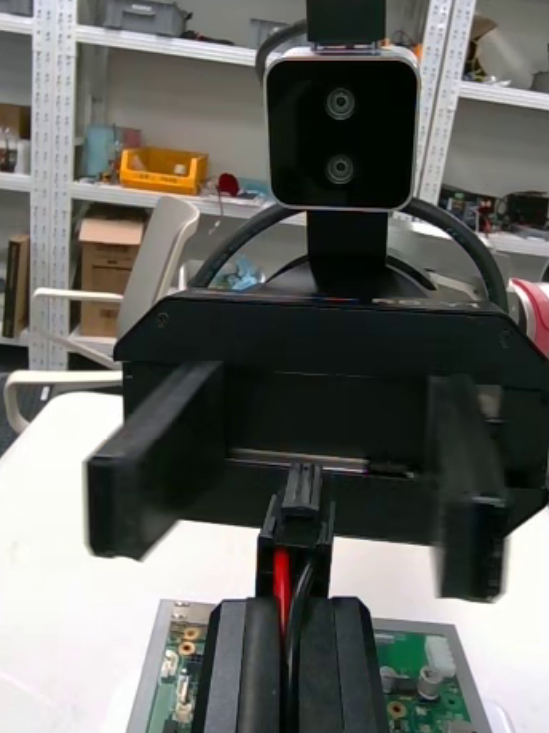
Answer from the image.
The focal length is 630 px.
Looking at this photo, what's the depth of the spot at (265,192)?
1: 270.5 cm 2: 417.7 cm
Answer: 1
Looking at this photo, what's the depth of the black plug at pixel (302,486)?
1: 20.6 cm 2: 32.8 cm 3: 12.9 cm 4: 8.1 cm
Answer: 3
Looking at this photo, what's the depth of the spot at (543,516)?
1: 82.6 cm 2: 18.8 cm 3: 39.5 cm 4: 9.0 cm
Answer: 1
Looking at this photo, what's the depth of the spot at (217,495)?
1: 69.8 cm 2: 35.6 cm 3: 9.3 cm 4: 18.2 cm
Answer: 4
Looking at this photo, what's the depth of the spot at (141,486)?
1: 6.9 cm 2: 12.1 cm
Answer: 2
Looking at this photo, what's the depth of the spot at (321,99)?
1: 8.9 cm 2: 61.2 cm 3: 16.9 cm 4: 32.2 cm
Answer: 3
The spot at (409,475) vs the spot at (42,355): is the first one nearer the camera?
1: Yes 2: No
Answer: 1
